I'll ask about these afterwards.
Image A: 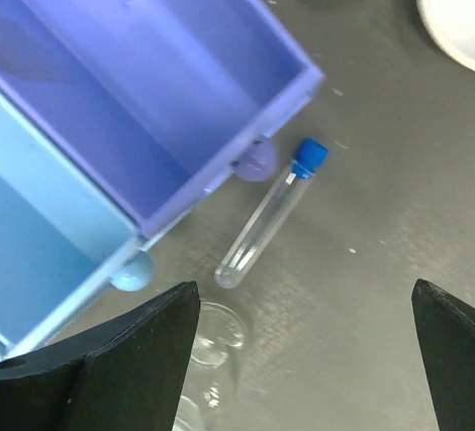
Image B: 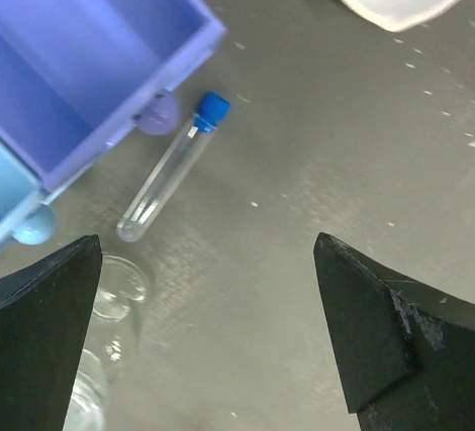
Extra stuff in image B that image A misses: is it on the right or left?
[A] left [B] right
[B]
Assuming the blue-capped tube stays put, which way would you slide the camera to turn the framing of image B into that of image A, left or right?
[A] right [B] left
[B]
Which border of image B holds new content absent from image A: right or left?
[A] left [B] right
[B]
